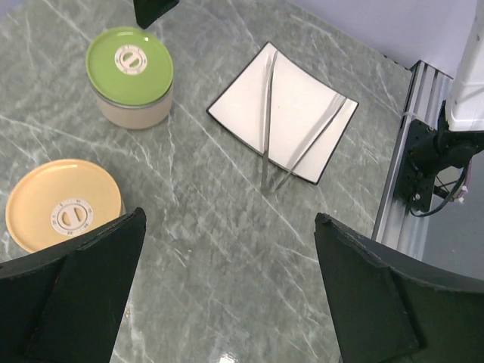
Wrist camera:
Q: Can you estimate how wide the green round lid seen at (128, 63) actually is? No need to be exact. Reply in plain English.
A: roughly 0.11 m
Q: Report the depth value at the green round lid seen at (128, 63). No need to be exact. Reply in plain English.
A: About 0.41 m.
